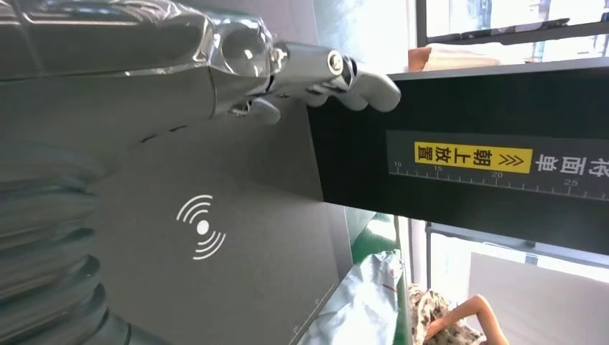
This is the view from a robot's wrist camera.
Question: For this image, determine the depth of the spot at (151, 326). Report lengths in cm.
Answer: 20.4 cm

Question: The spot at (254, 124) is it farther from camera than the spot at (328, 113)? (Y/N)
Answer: N

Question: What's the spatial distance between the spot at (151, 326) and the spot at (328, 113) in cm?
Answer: 22.4 cm

